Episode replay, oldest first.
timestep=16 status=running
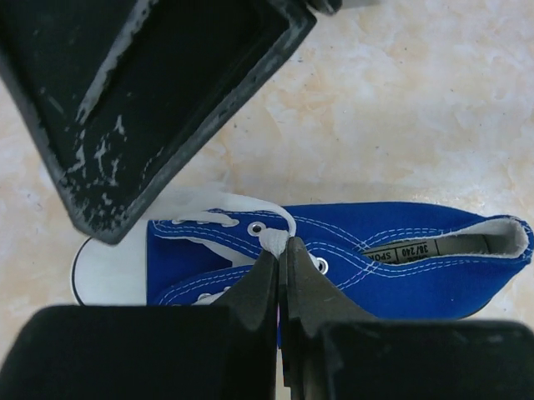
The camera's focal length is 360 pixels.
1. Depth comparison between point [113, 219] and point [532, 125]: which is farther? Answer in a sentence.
Point [532, 125] is more distant.
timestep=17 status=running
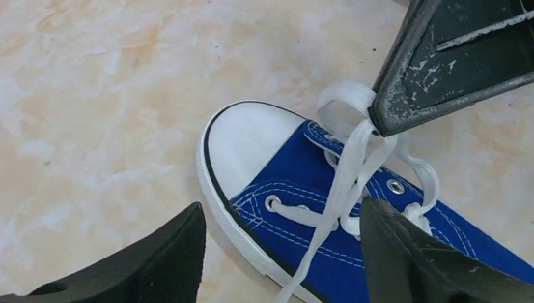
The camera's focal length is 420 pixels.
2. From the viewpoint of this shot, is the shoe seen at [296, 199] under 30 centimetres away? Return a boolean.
True
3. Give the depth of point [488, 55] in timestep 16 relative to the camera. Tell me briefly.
26.1 centimetres, roughly.
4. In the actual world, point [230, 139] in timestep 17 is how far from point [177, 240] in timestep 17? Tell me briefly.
About 15.0 centimetres.
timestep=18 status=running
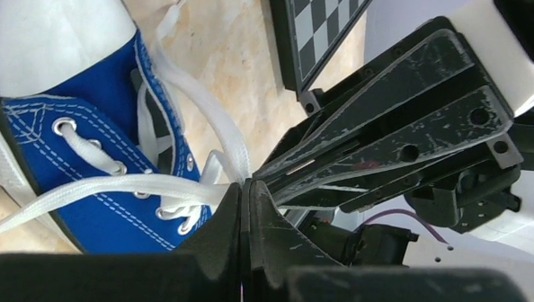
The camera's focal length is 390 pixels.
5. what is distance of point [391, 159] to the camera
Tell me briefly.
About 17.6 centimetres.
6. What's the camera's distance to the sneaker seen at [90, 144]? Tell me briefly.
Somewhere near 17.0 centimetres.
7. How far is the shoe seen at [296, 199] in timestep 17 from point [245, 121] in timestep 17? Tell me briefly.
About 5.9 centimetres apart.
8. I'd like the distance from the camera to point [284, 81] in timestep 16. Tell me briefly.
27.8 centimetres from the camera.
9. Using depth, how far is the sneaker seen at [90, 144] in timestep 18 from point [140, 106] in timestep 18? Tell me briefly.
3.3 centimetres
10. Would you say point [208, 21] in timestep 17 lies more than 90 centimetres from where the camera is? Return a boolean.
False
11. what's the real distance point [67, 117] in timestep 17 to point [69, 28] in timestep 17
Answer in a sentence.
That's roughly 9.4 centimetres.
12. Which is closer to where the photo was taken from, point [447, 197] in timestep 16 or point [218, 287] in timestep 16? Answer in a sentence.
That would be point [218, 287] in timestep 16.
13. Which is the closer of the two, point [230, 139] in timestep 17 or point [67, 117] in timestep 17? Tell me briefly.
Going with point [230, 139] in timestep 17.
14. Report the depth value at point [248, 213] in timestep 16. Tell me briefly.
19.6 centimetres from the camera.
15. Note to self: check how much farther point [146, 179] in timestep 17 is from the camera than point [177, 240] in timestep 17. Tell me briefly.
18.3 centimetres.
